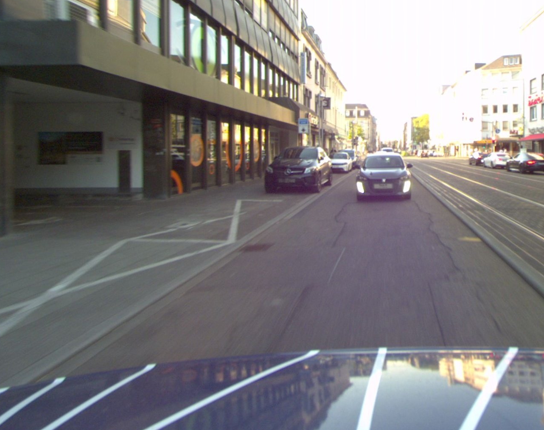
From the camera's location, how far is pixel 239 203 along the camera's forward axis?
1296 cm

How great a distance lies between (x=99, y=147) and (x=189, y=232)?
6149 mm

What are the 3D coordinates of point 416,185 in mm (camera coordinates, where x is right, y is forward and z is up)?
(6632, 16767, 1245)

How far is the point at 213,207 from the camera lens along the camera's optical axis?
12.3 m

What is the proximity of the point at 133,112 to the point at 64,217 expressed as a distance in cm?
356

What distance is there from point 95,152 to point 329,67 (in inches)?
1315

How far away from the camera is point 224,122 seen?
696 inches

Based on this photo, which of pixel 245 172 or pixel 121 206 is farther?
pixel 245 172

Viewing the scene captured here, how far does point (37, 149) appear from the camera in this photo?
14061 millimetres

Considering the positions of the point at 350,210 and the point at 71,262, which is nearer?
the point at 71,262

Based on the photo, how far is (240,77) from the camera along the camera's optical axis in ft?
60.8

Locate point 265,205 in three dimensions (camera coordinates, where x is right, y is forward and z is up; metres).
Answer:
(-0.06, 12.37, 0.31)

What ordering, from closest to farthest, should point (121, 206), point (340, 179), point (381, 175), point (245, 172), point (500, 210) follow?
1. point (500, 210)
2. point (381, 175)
3. point (121, 206)
4. point (245, 172)
5. point (340, 179)

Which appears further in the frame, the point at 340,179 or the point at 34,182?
the point at 340,179

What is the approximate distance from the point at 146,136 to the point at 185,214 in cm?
336

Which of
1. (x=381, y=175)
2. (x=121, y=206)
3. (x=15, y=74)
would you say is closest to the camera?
(x=15, y=74)

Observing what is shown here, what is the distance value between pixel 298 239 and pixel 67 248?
3951 mm

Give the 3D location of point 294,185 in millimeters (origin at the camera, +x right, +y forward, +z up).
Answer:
(880, 13680, 1029)

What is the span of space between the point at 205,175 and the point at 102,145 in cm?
343

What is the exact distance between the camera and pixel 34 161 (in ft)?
46.5

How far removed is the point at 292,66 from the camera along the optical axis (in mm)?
26570

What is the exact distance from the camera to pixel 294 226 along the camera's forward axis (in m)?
9.14

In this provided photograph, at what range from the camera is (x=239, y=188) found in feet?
56.5
